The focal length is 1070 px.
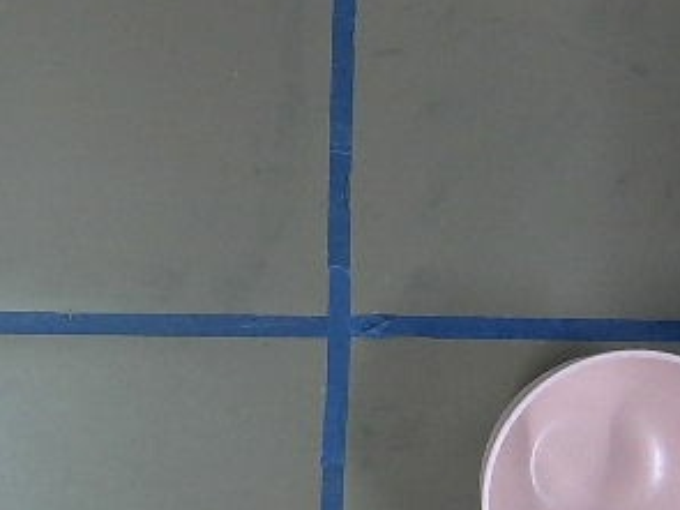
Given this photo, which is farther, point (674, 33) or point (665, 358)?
point (674, 33)

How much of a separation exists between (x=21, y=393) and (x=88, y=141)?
113 mm

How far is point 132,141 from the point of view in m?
0.459

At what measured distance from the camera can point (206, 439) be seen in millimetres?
467

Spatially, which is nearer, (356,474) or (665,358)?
(665,358)

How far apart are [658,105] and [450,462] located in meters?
0.181

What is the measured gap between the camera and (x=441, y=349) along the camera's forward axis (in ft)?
1.568

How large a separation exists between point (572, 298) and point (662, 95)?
96mm

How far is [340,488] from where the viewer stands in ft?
1.558

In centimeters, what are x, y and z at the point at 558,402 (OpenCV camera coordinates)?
(9.7, 6.6, 48.2)

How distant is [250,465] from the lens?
1.541ft

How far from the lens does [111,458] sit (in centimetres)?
46.2

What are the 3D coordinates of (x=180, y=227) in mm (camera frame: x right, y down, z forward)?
(-69, -12, 463)

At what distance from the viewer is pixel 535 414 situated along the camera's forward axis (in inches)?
18.93

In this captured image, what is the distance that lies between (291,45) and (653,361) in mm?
205

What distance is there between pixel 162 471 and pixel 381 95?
190mm

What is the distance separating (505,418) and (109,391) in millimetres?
170

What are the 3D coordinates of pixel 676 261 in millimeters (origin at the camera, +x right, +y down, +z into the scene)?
(148, 3, 487)

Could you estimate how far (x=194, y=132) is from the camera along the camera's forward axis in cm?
46.2

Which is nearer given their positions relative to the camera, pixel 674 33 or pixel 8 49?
pixel 8 49

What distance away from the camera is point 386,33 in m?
0.469
